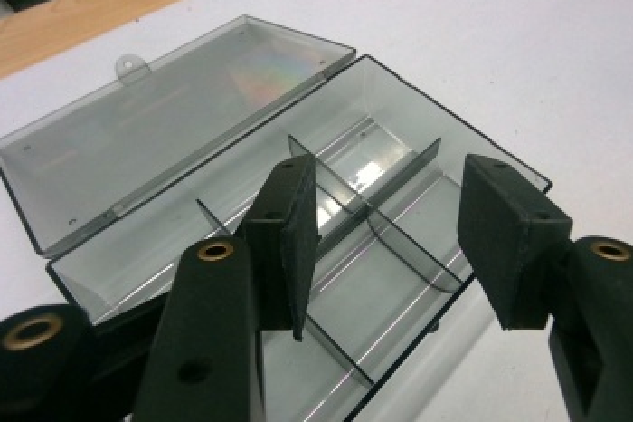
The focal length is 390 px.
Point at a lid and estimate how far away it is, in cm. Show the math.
Position in the image: (96, 156)
Edges: (16, 208), (284, 29)
Size in pixels = sqrt((284 - 16)^2 + (208 - 29)^2) = 322 px
Physical size ≈ 20.8 cm
Depth = focal length * physical size / size in pixels = 390 * 20.8 / 322 = 25.2 cm
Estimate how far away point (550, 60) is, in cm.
30.2
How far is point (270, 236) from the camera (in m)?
0.08
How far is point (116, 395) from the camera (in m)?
0.06
